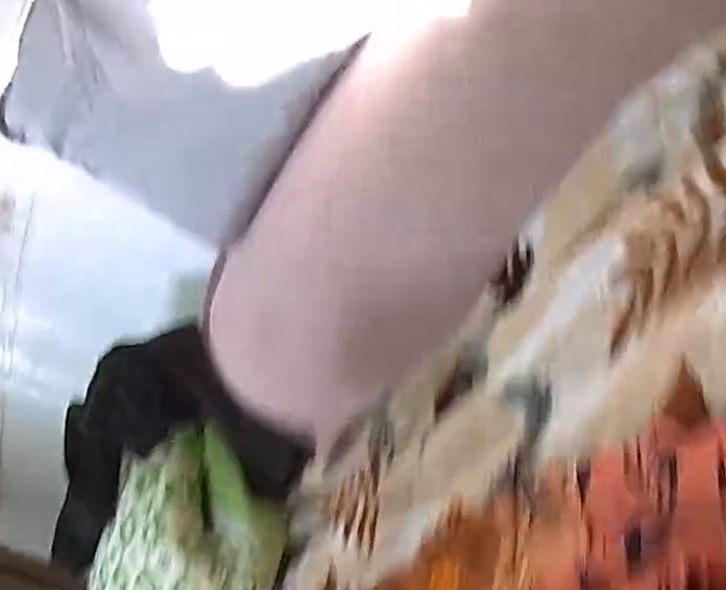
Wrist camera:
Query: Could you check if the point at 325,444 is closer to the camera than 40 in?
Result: Yes
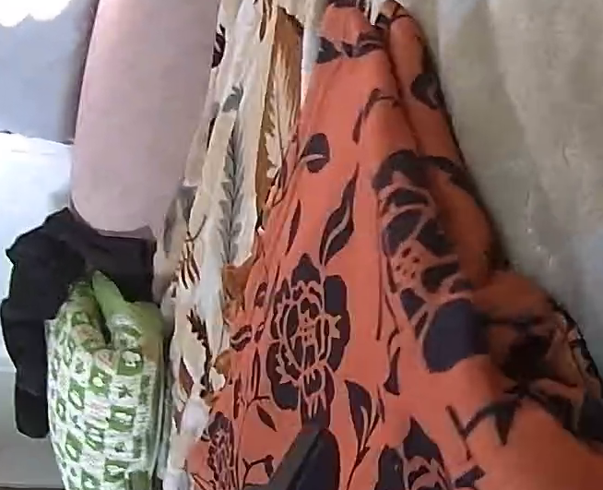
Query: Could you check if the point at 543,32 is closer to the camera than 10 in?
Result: Yes
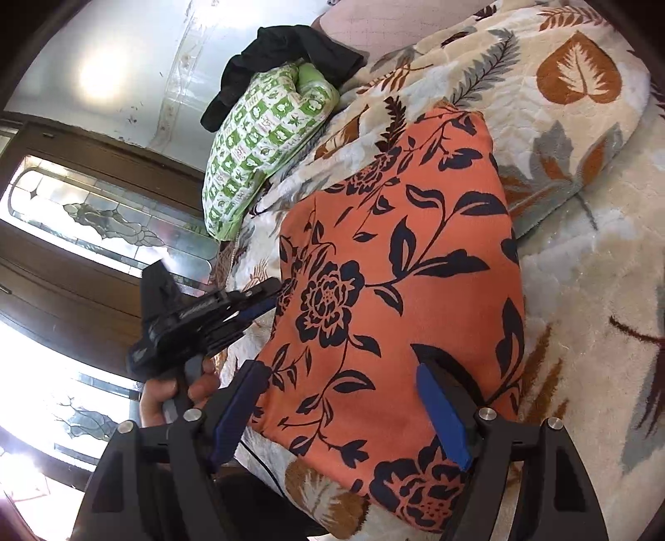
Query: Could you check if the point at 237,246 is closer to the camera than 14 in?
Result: No
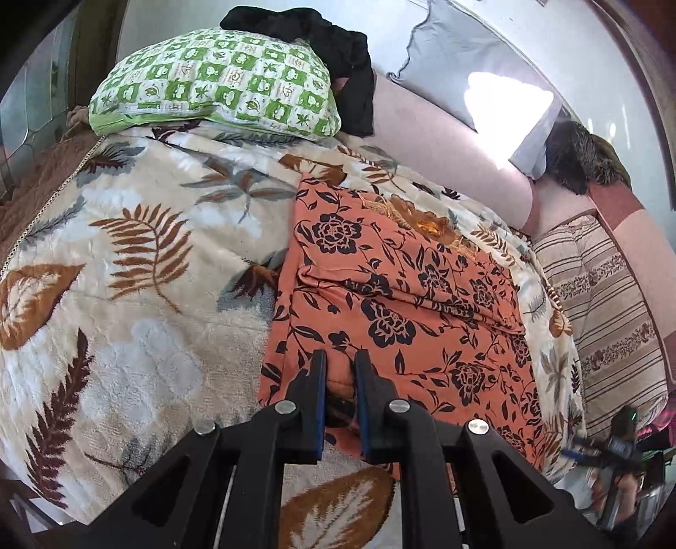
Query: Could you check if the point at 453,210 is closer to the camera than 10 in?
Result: No
